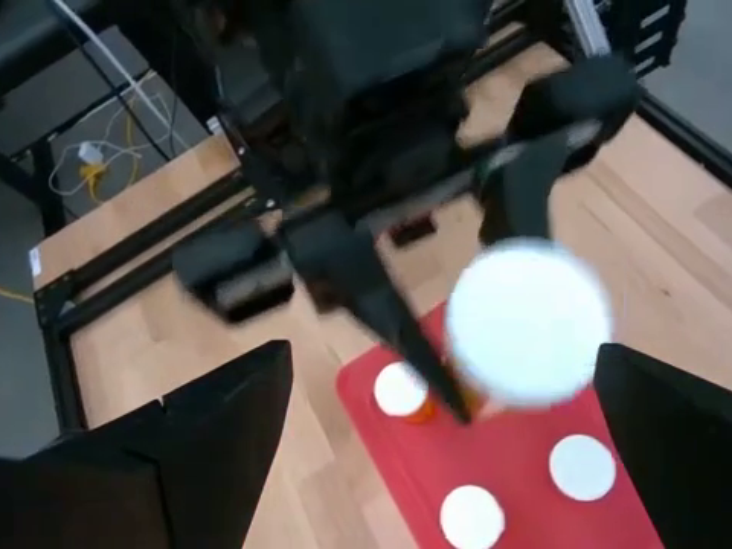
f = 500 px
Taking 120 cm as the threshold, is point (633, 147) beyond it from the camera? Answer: no
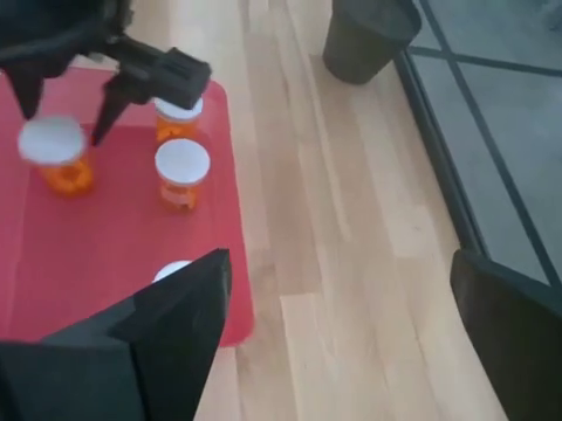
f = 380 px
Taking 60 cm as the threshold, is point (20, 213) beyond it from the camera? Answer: no
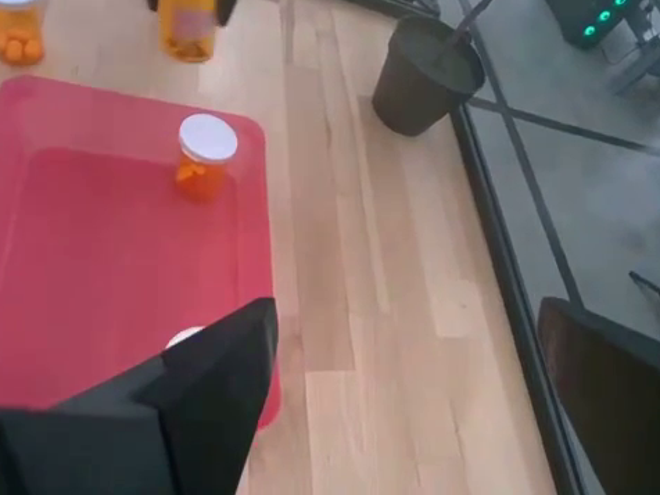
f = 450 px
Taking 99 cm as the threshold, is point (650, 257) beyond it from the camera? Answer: yes
